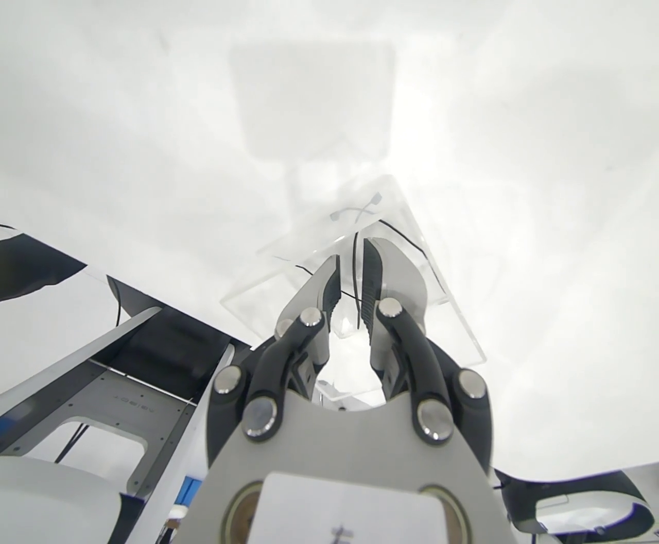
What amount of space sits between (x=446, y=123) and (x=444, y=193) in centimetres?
3.1

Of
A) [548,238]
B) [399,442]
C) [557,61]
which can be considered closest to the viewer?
[399,442]

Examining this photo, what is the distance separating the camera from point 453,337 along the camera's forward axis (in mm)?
167

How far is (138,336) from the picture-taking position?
0.505 metres

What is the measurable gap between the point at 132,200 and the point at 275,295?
0.098 metres

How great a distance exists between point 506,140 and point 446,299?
93mm

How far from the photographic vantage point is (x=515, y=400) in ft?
0.651

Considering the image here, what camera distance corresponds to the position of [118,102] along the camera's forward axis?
106mm

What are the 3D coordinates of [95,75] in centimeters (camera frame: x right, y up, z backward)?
(-11.3, 7.9, -10.1)

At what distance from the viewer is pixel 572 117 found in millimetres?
95

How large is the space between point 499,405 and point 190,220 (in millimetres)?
283

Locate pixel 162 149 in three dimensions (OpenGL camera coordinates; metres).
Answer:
(-0.094, 0.053, -0.115)

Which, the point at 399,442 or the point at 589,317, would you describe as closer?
the point at 399,442

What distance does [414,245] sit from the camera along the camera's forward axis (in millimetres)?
131

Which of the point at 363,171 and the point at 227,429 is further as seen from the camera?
the point at 363,171

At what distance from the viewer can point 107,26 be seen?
9.1cm

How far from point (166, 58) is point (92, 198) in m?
0.094

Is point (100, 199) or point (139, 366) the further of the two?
point (139, 366)

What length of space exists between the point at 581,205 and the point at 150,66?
0.207m

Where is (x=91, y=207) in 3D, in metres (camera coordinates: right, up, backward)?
(-0.152, 0.027, -0.135)

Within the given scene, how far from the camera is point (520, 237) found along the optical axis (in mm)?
124

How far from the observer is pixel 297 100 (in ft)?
0.328

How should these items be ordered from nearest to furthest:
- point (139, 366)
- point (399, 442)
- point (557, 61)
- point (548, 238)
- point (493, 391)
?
1. point (399, 442)
2. point (557, 61)
3. point (548, 238)
4. point (493, 391)
5. point (139, 366)
